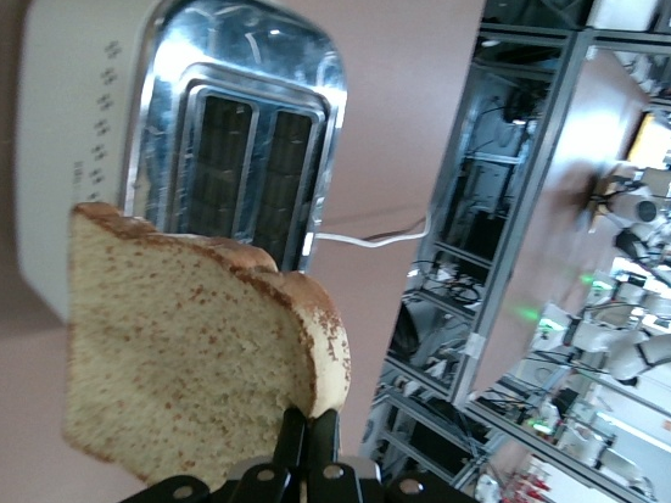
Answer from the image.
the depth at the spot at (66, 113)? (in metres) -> 0.273 metres
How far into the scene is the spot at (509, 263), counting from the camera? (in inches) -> 55.4 inches
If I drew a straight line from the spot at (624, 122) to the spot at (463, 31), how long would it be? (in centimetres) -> 137.7 centimetres
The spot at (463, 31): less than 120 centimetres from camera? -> yes
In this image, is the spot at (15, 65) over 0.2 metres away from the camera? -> yes
